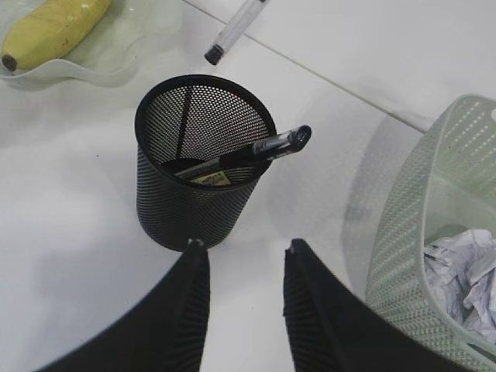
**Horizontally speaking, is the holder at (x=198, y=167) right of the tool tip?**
No

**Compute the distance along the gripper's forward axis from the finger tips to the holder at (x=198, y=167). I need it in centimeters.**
13.9 cm

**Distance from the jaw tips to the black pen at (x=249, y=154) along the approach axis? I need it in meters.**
0.104 m

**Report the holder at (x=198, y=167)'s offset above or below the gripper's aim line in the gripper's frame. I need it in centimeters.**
Down by 3.2 cm

